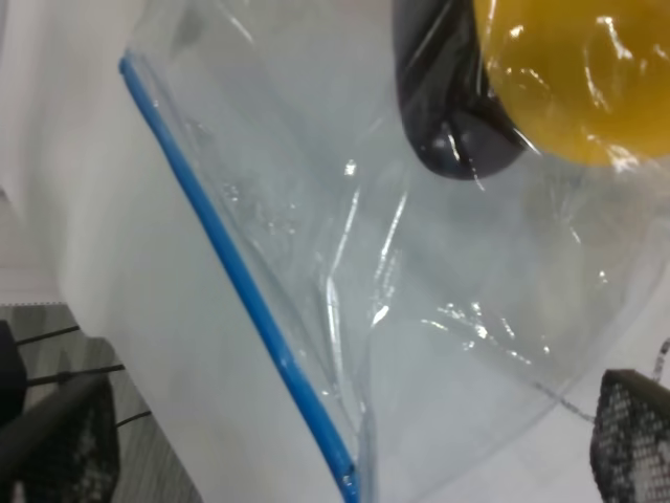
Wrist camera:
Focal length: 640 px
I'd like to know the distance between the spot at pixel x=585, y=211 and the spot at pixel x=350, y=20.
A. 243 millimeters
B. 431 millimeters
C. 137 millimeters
C.
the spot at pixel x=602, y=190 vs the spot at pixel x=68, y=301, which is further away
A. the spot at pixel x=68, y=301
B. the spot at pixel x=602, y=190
A.
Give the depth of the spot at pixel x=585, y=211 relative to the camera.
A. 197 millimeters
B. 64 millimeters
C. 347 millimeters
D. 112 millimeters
A.
